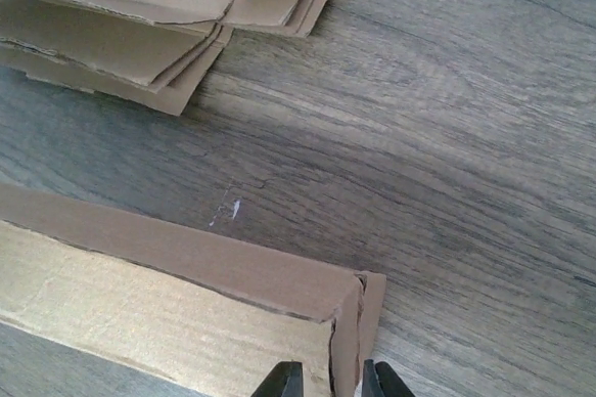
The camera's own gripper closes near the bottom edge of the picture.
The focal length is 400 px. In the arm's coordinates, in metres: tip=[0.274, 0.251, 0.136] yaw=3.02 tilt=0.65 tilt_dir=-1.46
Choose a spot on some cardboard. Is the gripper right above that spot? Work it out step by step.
Cardboard: at (200, 310)
Spot straight below the gripper: (346, 372)
Error right in the image ≈ -0.047 m
Error up in the image ≈ 0.018 m
Image right, in the arm's axes = (cos(yaw), sin(yaw)) = (cos(3.02), sin(3.02)) = (-0.993, 0.121)
Image up, in the arm's axes = (-sin(yaw), cos(yaw)) = (-0.121, -0.993)
Move = error right · image right + error up · image up = -0.047 · (-0.993, 0.121) + 0.018 · (-0.121, -0.993) = (0.044, -0.024) m
Goal = tip + move = (0.274, 0.251) + (0.044, -0.024) = (0.318, 0.227) m
Distance to move = √(0.044² + (-0.024)²) = 0.050 m
Lined up (within 0.02 m)? 0.050 ≥ 0.02, so no
